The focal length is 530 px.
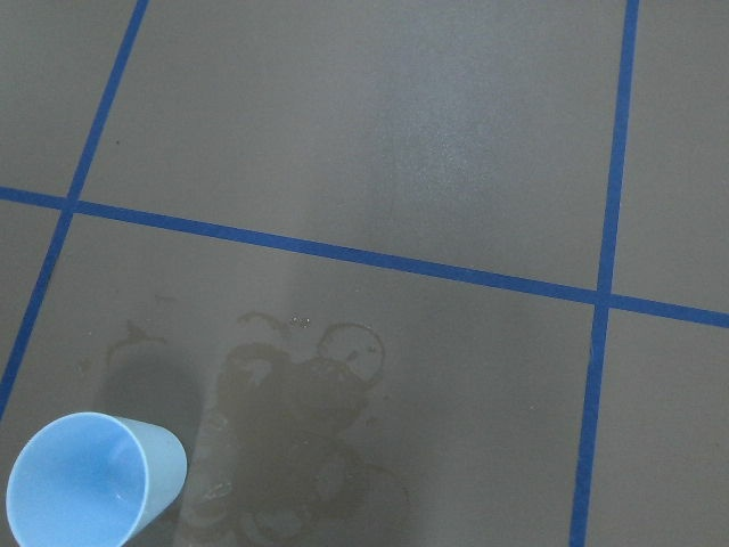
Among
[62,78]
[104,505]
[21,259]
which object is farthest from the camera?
[62,78]

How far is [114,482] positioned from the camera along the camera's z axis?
344 mm

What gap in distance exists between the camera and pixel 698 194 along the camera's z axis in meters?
0.38

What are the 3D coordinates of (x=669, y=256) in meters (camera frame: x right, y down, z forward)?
(0.213, -0.010, 0.366)

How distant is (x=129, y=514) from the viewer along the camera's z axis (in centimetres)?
33.7

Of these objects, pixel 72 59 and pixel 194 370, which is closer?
pixel 194 370

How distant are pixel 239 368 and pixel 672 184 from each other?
1.095ft

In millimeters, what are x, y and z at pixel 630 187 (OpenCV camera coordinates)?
(191, -61, 378)

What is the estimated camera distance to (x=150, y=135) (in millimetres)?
399

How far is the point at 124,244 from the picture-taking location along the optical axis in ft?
1.25

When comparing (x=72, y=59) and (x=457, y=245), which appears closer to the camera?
(x=457, y=245)

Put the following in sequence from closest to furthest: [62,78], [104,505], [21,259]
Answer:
[104,505] → [21,259] → [62,78]

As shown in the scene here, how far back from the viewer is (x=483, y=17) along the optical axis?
1.354 ft

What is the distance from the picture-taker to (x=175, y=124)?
1.314 ft

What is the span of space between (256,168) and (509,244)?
0.632 ft

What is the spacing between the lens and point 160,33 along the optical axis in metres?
0.42

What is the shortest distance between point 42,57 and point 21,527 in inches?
13.57

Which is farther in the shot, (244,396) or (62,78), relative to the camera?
(62,78)

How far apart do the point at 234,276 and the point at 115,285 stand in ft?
0.28

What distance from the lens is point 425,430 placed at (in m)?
0.35

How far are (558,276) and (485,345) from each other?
71 mm

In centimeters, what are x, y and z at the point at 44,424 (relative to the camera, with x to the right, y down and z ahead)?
(-21.6, 10.4, 35.5)

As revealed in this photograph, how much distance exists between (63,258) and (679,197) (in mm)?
446
